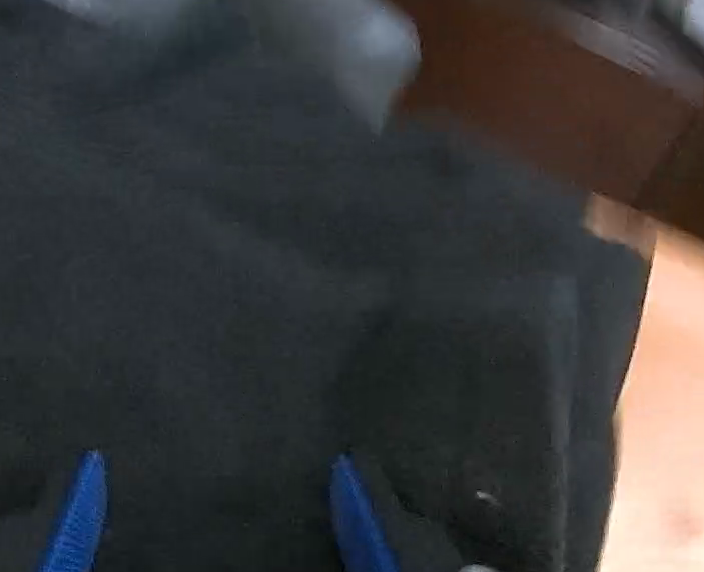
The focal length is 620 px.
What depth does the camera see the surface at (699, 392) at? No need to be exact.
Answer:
Close to 24 centimeters.
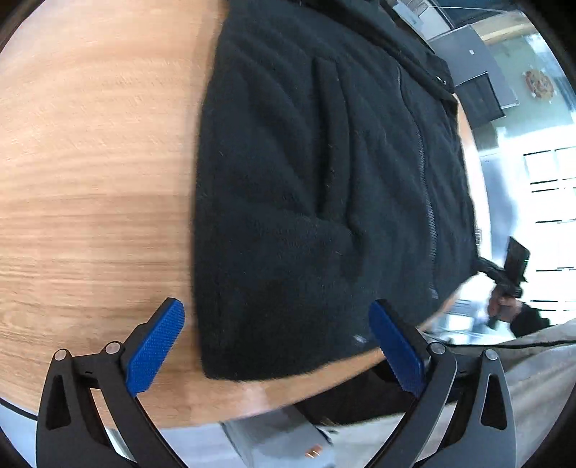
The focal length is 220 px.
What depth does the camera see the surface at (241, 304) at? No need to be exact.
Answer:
Close to 13 centimeters.
